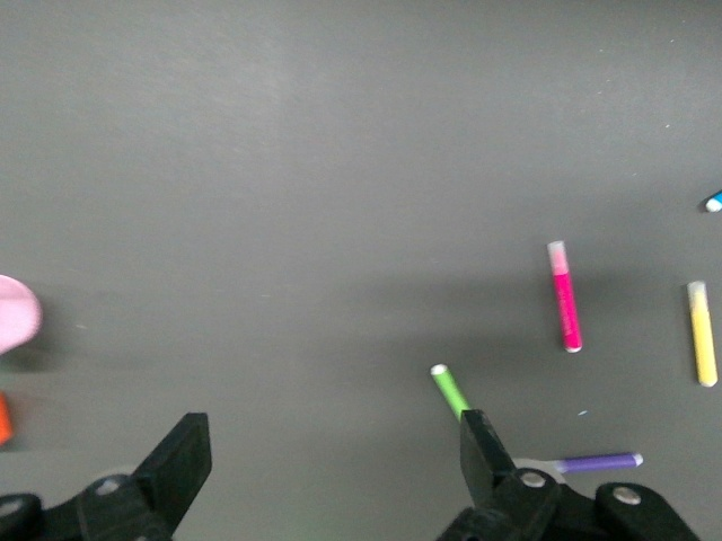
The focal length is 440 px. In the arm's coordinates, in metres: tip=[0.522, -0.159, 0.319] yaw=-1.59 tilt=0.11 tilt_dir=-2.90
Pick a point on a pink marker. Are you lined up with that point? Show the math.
Pink marker: at (557, 254)
Where the gripper would land: (346, 275)
Offset right in the image ≈ 0.233 m
Offset up in the image ≈ 0.018 m
Image right, in the arm's axes = (cos(yaw), sin(yaw)) = (cos(-1.59), sin(-1.59)) = (-0.019, -1.000)
Image up, in the arm's axes = (-sin(yaw), cos(yaw)) = (1.000, -0.019)
Move = offset right * image right + offset up * image up = 0.233 * (-0.019, -1.000) + 0.018 * (1.000, -0.019) = (0.014, -0.233) m
New position = tip + move = (0.522, -0.159) + (0.014, -0.233) = (0.536, -0.392) m
Length of the move = sqrt(0.014^2 + (-0.233)^2) = 0.233 m
Lined up (within 0.02 m)? 0.233 >= 0.02, so no
